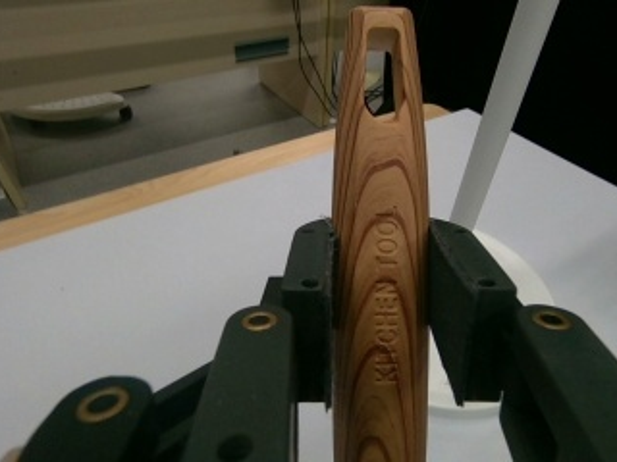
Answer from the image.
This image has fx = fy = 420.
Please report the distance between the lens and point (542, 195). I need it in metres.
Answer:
About 0.488 metres.
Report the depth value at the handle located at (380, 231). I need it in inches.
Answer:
About 3.7 inches.
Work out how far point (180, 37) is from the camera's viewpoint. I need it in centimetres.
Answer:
About 138.6 centimetres.
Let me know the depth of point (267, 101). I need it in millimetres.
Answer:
About 2103 millimetres.
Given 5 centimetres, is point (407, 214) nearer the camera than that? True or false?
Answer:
False.
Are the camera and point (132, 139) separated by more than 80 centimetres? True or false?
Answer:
True.
